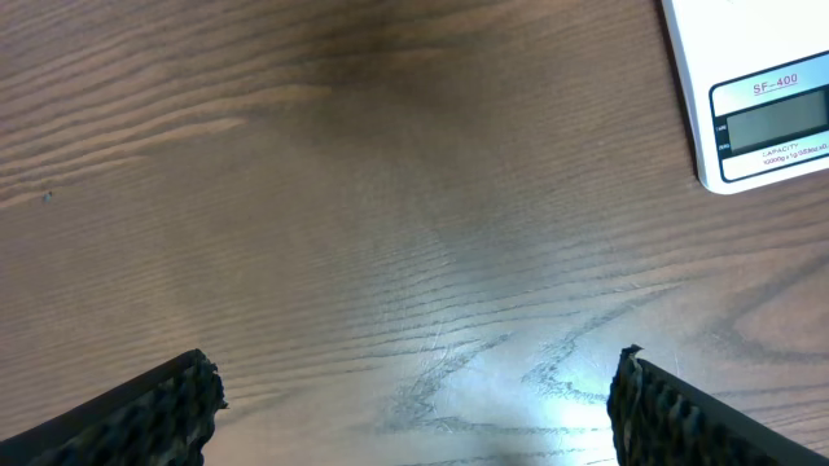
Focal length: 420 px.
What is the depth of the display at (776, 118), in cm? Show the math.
Real size ≈ 1.9 cm
Opposite edges: (772, 103), (782, 137)
Size in the image = √((782 - 772)² + (137 - 103)²) = 35 px
Depth = focal length × real size / size in the image = 420 × 1.9 / 35 = 22.8 cm
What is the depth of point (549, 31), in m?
0.248
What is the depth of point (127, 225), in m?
0.284
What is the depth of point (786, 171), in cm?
23.1
